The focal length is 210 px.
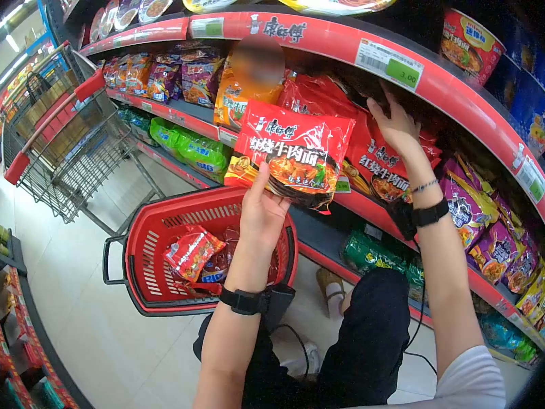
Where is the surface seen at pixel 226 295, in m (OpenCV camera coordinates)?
(-0.064, 0.131, 0.277)

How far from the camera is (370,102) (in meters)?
0.29

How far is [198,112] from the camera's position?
20.53 inches

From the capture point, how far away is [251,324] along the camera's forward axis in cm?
27.6

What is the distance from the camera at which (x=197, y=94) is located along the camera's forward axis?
509mm

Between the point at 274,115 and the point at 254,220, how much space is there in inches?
6.41

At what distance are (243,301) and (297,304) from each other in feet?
1.71

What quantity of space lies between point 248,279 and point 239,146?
20.9cm

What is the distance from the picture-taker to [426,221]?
0.794ft

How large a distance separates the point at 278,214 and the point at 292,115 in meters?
0.16

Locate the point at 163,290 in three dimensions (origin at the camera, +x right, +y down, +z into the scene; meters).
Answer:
(-0.327, 0.260, 0.534)

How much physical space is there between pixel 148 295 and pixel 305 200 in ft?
1.55

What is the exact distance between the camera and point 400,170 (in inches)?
12.92

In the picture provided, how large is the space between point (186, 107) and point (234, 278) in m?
0.50

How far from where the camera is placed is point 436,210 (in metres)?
0.22

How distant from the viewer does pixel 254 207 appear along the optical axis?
0.972 ft

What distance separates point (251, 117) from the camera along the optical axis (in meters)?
0.32

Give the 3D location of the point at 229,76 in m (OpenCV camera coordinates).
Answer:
(-0.099, -0.306, 0.429)
